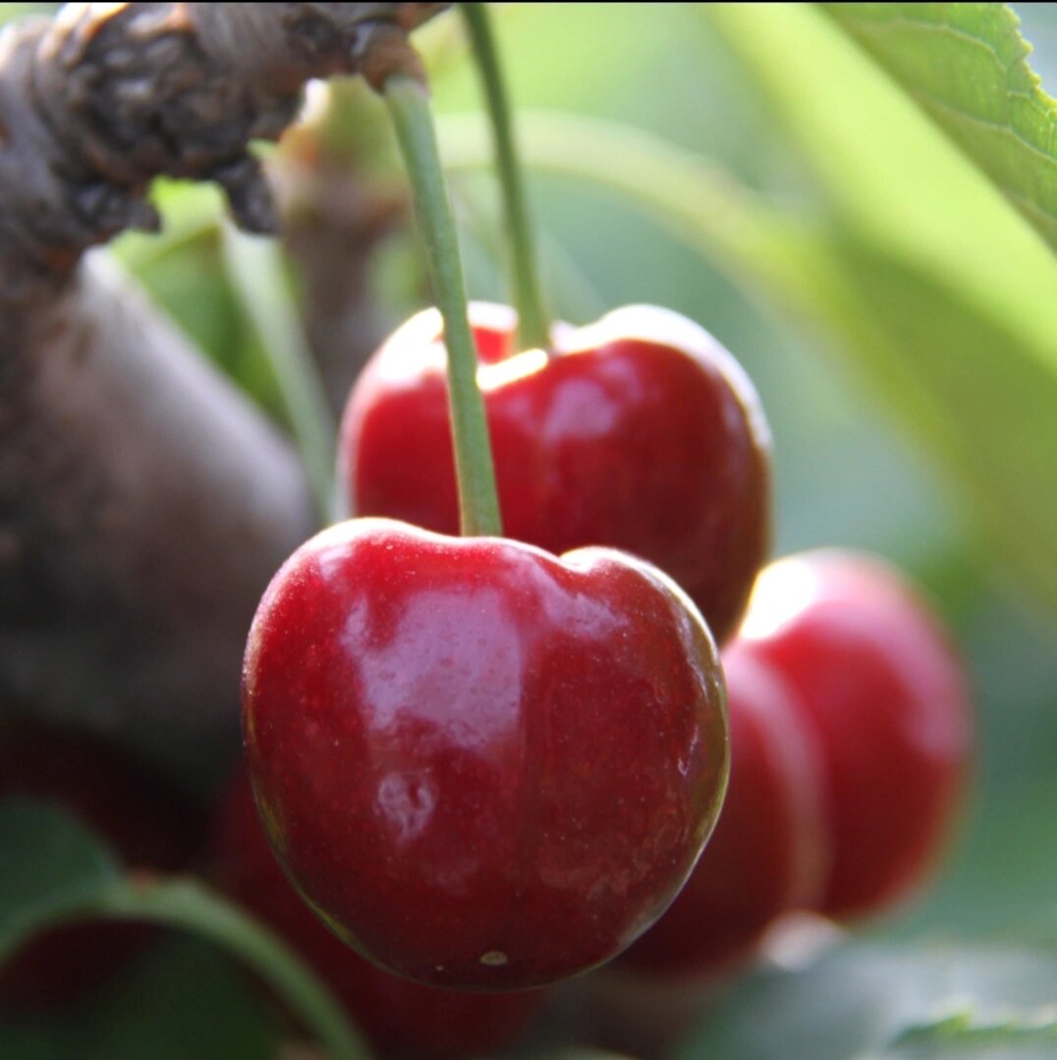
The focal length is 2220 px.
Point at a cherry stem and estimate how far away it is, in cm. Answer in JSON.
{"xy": [446, 301], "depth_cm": 11.9}
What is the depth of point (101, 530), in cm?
16.8
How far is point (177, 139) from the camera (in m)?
0.13
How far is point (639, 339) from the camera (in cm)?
13.7
